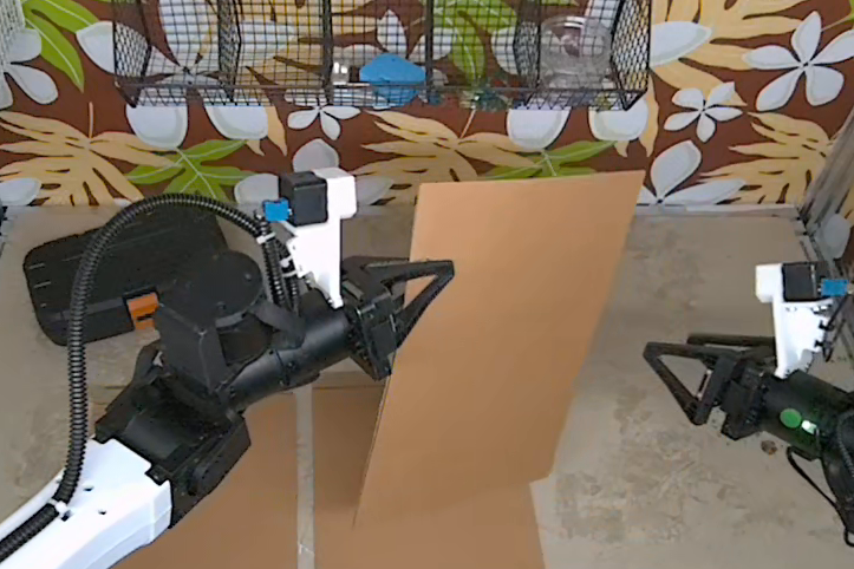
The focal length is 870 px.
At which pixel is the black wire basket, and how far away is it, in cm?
(405, 12), 101.1 cm
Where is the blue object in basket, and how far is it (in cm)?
(395, 80), 95.8 cm
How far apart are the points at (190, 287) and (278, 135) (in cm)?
67.1
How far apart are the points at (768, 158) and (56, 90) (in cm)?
96.7
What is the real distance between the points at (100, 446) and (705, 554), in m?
0.70
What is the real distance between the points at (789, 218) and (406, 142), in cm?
57.7
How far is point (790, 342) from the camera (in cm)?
68.3
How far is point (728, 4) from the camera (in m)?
1.02
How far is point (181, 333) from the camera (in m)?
0.52
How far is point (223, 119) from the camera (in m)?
1.15
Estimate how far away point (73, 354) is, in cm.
51.8
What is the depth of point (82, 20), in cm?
102.9
